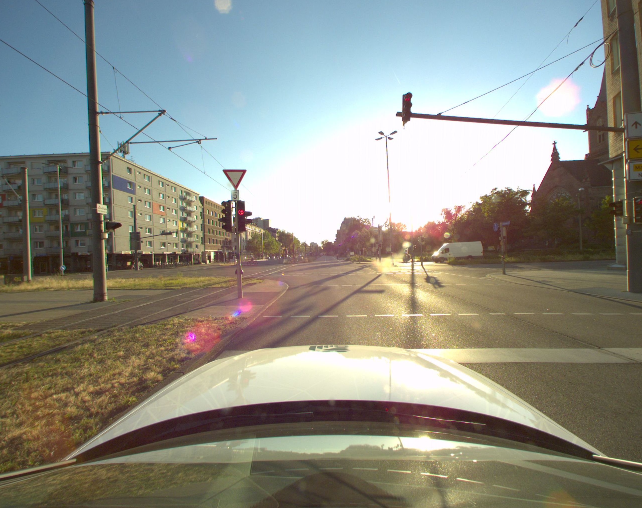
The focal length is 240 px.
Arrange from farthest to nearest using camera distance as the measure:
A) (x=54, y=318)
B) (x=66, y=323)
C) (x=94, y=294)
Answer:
(x=94, y=294) > (x=54, y=318) > (x=66, y=323)

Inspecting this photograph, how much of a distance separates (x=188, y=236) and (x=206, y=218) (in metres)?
11.0

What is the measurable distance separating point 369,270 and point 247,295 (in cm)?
1324

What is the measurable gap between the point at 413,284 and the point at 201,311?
29.5 ft

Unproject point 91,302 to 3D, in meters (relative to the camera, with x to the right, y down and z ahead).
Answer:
(-8.24, 1.73, 8.87)

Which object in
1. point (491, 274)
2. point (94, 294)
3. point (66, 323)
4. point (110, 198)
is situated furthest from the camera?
point (110, 198)

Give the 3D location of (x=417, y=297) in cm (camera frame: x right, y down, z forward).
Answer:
(335, 147, 832)

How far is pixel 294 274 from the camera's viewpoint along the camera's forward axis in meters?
18.7

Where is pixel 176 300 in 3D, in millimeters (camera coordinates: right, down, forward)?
(-5428, 1720, 9244)

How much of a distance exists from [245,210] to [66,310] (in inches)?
247

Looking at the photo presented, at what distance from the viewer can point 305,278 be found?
15.3m

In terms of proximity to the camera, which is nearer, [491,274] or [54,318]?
[54,318]

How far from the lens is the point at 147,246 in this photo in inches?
2062

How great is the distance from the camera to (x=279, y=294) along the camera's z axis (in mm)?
9518

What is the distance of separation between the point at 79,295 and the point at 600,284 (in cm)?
2180

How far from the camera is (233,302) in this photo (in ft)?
26.2

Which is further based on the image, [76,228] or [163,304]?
[76,228]

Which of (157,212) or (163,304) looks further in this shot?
(157,212)

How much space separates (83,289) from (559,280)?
77.3 ft

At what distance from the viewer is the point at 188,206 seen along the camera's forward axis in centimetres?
6848

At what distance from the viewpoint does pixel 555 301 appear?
7.26 metres

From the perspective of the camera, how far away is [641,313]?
18.8 ft

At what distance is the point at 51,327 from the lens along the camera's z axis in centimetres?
602
